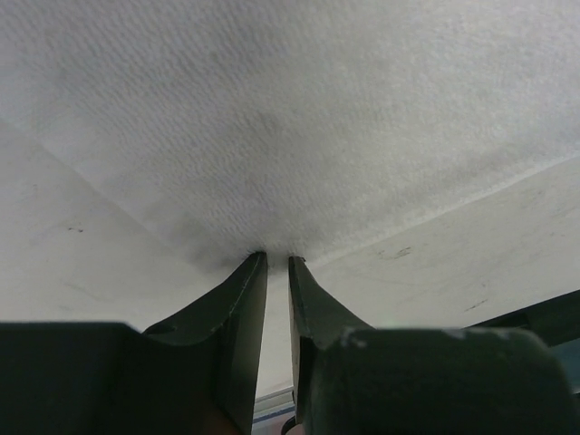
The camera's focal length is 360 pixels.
Query: So which is further, the spot at pixel (259, 33) or the spot at pixel (250, 247)?
Result: the spot at pixel (250, 247)
Query: If I'm looking through this camera, how far away is the spot at pixel (497, 167), in mm?
Result: 133 millimeters
Query: Need depth of the spot at pixel (323, 173) from the camera. [mm]
Result: 119 millimeters
Query: Verify: the spot at pixel (205, 237) has smaller depth from the camera than the spot at pixel (375, 277).
Result: yep
Query: Depth to the spot at pixel (246, 72), please. [mm]
Result: 88 millimeters
